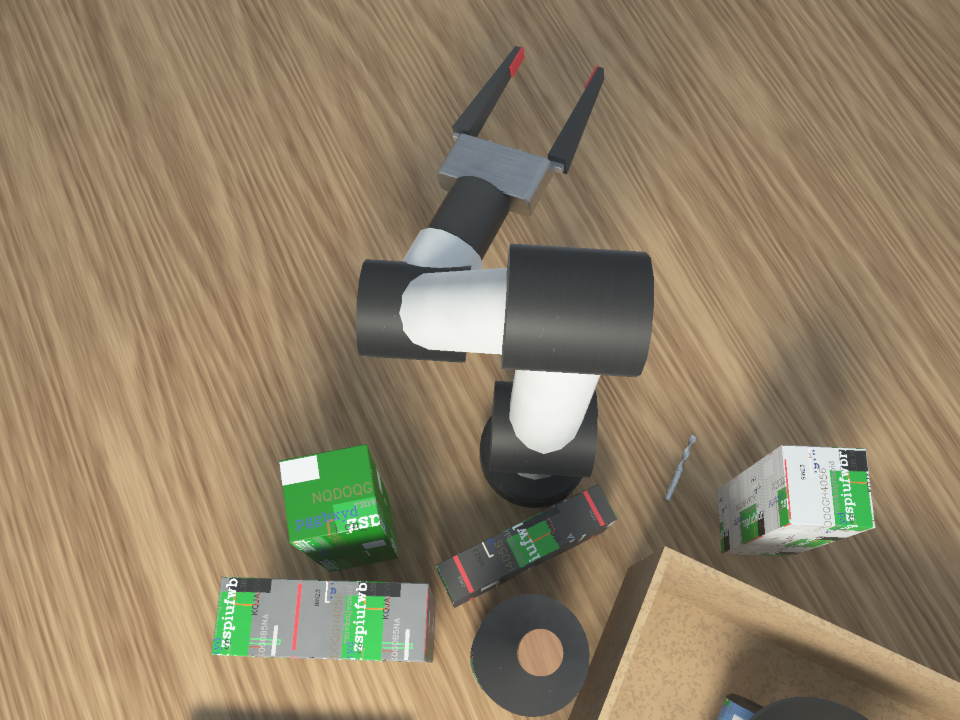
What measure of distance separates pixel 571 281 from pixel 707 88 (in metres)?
0.659

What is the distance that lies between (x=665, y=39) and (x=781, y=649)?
2.530 feet

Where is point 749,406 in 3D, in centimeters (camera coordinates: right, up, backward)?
(30.4, -5.2, -95.5)

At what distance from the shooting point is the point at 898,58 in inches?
44.32

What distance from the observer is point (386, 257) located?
3.311ft

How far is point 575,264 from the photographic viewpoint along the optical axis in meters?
0.573

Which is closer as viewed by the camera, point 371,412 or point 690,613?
point 690,613

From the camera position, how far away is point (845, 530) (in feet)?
2.406

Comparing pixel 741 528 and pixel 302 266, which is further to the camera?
pixel 302 266

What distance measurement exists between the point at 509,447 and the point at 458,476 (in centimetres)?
15.0

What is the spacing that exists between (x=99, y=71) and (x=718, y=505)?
3.060ft

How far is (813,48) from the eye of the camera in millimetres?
1128

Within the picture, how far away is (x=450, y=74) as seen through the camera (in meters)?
1.101

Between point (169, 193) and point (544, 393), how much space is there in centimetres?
61.0

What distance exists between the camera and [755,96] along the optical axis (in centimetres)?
110.0

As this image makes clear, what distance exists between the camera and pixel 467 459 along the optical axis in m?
0.928

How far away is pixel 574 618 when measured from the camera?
646mm

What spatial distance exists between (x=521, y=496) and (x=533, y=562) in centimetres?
8.3

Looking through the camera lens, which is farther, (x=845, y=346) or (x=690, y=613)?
(x=845, y=346)

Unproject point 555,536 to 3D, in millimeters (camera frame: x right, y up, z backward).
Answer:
(73, -170, -814)

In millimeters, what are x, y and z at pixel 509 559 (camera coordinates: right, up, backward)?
(28, -190, -806)
